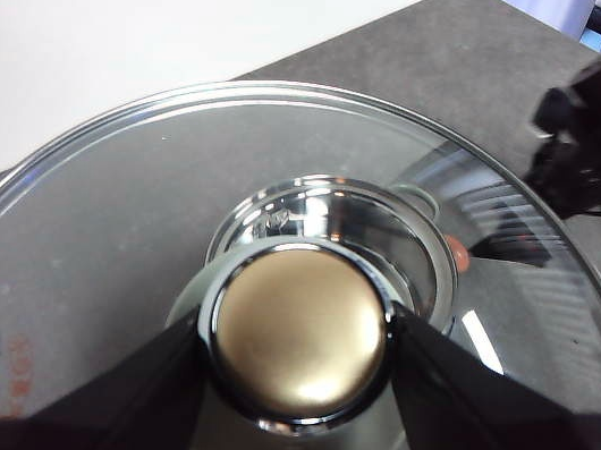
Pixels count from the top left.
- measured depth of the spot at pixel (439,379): 4 inches.
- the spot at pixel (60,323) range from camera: 20 inches.
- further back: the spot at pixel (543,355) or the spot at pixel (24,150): The spot at pixel (24,150).
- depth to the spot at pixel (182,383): 4 inches.
